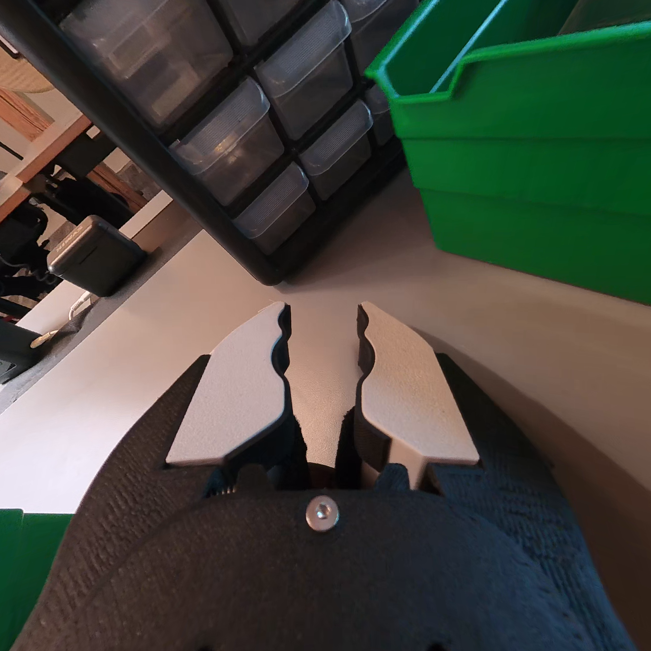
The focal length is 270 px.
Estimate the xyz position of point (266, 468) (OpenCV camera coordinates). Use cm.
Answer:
(-1.6, 3.8, 7.3)

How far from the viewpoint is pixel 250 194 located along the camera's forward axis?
169mm

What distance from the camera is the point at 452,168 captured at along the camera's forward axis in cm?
11.2

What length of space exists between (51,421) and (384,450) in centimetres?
34.5

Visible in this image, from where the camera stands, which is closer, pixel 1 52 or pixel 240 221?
pixel 240 221

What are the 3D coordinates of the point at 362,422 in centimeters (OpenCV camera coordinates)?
(1.0, 2.5, 7.1)

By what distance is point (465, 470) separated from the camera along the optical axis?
0.060m

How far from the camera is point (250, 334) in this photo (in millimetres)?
102

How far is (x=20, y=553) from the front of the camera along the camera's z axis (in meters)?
0.130

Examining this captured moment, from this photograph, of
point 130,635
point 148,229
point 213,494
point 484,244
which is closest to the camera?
point 130,635

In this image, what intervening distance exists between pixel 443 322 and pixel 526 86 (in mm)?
99

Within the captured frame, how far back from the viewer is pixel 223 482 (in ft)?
0.208

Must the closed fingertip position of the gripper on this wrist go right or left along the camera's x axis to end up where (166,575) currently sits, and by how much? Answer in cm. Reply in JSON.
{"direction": "left", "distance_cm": 2.4}

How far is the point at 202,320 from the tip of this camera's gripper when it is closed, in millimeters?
143

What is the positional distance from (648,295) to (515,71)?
10.5 cm

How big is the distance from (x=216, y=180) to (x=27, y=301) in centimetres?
242.9

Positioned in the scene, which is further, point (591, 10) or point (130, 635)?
point (591, 10)

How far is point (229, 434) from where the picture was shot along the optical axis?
67 millimetres

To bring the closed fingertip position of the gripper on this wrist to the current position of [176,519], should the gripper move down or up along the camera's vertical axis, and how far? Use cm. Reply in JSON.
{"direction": "down", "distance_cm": 4.4}

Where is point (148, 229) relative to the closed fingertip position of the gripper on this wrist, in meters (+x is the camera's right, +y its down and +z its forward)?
(-0.247, -0.124, 0.238)

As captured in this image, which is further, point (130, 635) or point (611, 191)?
point (611, 191)

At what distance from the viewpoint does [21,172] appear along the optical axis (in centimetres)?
107.3

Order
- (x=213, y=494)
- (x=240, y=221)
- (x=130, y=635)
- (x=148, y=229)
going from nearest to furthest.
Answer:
(x=130, y=635) → (x=213, y=494) → (x=240, y=221) → (x=148, y=229)

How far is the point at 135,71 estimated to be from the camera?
0.372 ft

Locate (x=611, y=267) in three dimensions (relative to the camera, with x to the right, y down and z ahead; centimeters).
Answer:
(11.4, -2.3, 10.9)

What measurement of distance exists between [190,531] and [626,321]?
0.561 ft

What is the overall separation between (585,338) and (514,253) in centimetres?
4.9
